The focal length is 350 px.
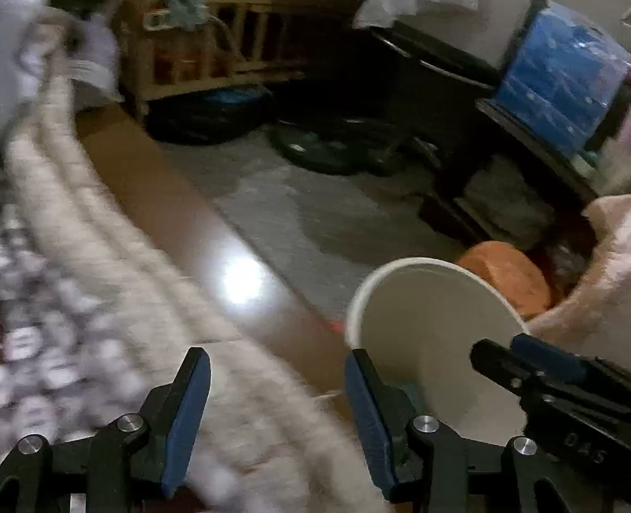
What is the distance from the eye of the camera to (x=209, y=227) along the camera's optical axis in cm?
23.7

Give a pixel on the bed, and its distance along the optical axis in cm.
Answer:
(16, 414), 11.8 cm

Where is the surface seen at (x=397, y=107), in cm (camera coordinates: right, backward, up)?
(33.8, -128.2, 59.1)

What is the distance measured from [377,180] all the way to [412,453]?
1.173m

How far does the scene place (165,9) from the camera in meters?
0.635

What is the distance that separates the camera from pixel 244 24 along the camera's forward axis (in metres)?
0.848

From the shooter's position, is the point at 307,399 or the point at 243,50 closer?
the point at 307,399

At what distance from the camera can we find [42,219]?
15.8cm

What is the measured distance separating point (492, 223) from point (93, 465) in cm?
104.6

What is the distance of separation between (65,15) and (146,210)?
274mm

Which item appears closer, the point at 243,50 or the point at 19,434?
the point at 19,434

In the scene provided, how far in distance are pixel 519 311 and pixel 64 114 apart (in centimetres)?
82.8

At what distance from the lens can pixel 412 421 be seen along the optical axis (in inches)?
3.06

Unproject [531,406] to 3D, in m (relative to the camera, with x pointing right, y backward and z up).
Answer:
(0.098, -0.123, -0.063)

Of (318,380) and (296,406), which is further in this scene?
(318,380)

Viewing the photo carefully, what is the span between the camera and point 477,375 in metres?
0.431

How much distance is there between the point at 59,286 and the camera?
0.493ft

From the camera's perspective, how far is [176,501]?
11.0cm
